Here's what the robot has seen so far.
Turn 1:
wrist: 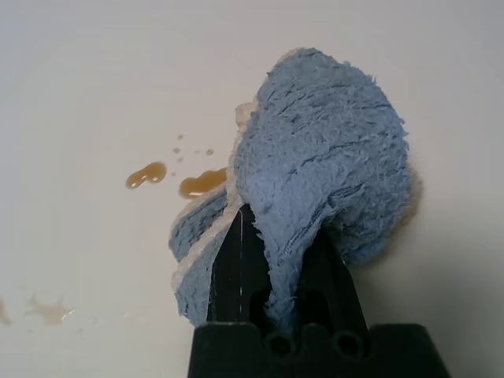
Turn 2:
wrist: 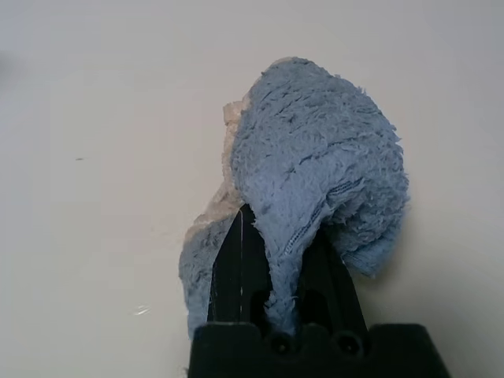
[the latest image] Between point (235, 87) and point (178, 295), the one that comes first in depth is point (178, 295).
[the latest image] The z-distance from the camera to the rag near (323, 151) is 0.09 meters.
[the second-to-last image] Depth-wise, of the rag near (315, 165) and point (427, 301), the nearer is the rag near (315, 165).
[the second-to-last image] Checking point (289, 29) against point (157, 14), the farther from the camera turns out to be point (157, 14).
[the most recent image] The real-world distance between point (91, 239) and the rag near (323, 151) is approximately 0.11 meters.
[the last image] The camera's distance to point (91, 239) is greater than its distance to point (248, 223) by 0.04 meters.
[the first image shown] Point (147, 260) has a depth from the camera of 0.14 meters.
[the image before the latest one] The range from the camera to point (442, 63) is 0.16 meters.
